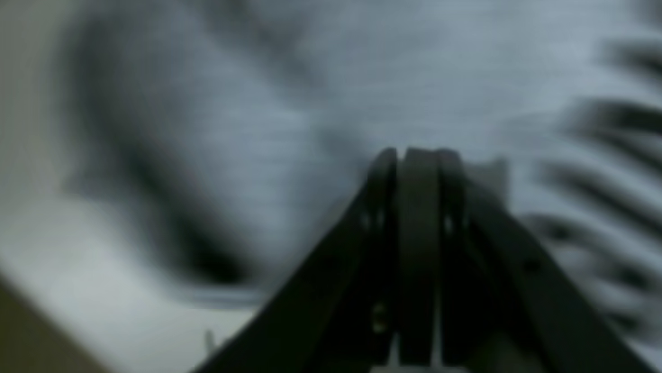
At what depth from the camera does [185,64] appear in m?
0.211

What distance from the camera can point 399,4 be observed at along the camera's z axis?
17.1cm

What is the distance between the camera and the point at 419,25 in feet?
0.552

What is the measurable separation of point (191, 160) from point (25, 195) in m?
0.098

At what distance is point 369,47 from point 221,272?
0.106 metres

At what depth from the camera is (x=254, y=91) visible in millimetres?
197

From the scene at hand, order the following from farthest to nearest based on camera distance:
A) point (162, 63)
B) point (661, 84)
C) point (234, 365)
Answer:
point (162, 63) > point (661, 84) > point (234, 365)

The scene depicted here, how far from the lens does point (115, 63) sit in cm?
22.9

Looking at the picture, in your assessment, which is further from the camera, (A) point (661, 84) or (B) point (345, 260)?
(A) point (661, 84)

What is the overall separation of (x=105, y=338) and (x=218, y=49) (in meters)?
0.139

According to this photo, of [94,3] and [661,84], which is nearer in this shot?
[661,84]

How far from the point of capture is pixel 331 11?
0.183m

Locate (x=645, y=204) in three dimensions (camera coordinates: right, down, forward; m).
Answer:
(0.097, 0.005, 0.138)

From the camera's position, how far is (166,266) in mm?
223

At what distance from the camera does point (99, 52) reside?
0.232 m

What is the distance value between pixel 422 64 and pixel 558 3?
0.154 feet

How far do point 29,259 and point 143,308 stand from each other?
0.224 ft

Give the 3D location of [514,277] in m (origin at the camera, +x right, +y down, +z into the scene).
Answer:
(0.029, 0.014, 0.073)

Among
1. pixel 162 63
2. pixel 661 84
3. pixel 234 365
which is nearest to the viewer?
pixel 234 365

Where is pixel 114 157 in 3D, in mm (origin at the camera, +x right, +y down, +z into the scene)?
(-89, -11, 231)

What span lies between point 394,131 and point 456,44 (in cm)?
3.5

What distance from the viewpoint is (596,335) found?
6.0cm
